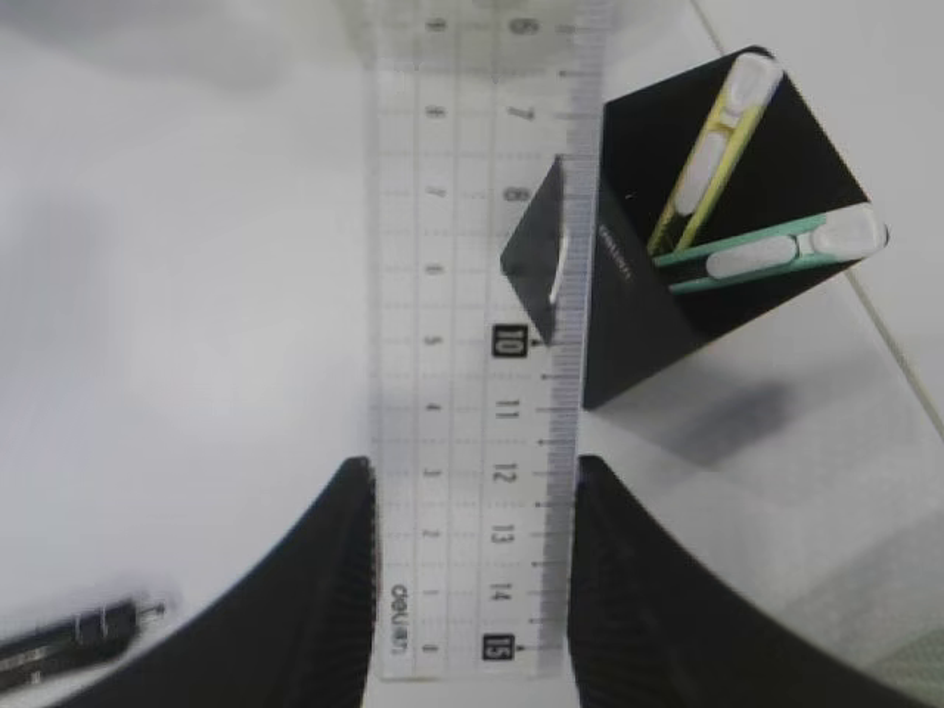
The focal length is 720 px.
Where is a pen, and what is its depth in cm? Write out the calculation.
Position in the image: (86, 640)
Endpoints: (72, 616), (88, 667)
Size in pixels = sqrt((88 - 72)**2 + (667 - 616)**2) = 53 px
Physical size ~ 1.7 cm
Depth = focal length * physical size / size in pixels = 720 * 1.7 / 53 = 23.1 cm
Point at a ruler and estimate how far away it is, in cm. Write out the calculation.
Position in the image: (483, 84)
Endpoints: (373, 339), (583, 339)
Size in pixels = 583 - 373 = 210 px
Physical size ~ 2.9 cm
Depth = focal length * physical size / size in pixels = 720 * 2.9 / 210 = 9.9 cm
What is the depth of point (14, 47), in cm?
29.5
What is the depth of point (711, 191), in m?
0.241
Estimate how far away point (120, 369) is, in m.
0.264
